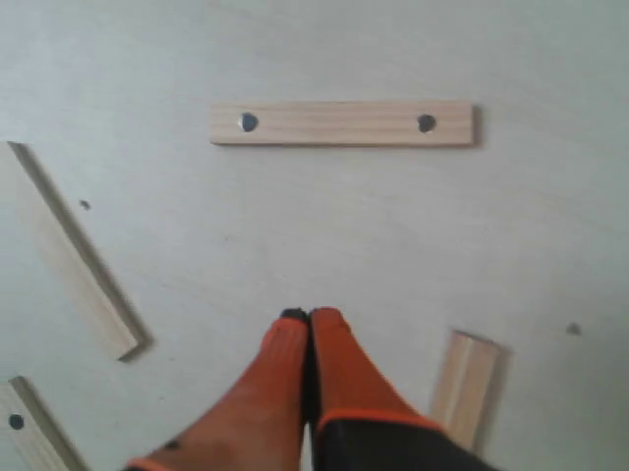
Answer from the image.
Seen from the camera, the point at (568, 100) lies at a depth of nineteen centimetres.
The scene depth at the point at (525, 48) is twenty centimetres.
The distance between the lens and the point at (157, 110) is twenty-two centimetres.
In terms of distance to the camera, between the point at (542, 443) and the point at (312, 364) the larger belongs to the point at (542, 443).
From the lens, the point at (141, 388) is about twenty-two centimetres away.
